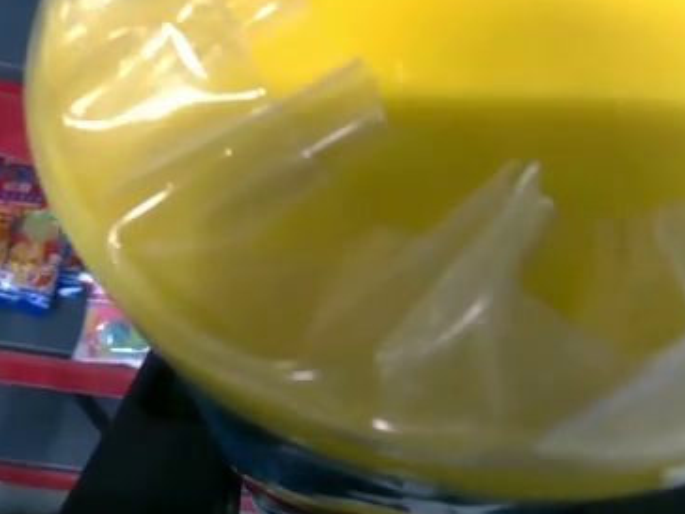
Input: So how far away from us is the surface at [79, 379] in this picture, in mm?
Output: about 651 millimeters
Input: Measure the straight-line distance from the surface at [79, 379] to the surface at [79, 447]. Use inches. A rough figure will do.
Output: about 15 inches
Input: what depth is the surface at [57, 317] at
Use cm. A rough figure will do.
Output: about 65 centimeters
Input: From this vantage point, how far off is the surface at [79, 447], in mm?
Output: about 961 millimeters
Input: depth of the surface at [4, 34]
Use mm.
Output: about 317 millimeters
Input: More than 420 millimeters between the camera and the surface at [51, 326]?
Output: yes
